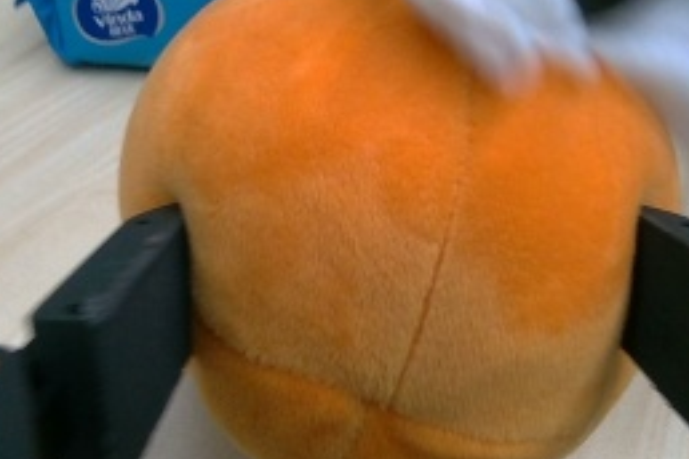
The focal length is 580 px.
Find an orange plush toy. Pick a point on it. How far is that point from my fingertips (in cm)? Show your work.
Where the fingertips would meet: pixel (404, 236), depth ≈ 11.4 cm
Orange plush toy: pixel (412, 190), depth ≈ 8.4 cm
Ahead = object depth - fingertip depth = 8.4 - 11.4 = -3.0 cm
Right of the fingertips ≈ -0.1 cm
Down from the fingertips ≈ -0.8 cm
Total distance = sqrt(ahead^2 + right^2 + down^2) = sqrt((-3.0)^2 + (-0.1)^2 + (-0.8)^2) = 3.1 cm
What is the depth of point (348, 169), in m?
0.075
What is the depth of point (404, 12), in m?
0.080
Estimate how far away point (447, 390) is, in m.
0.076
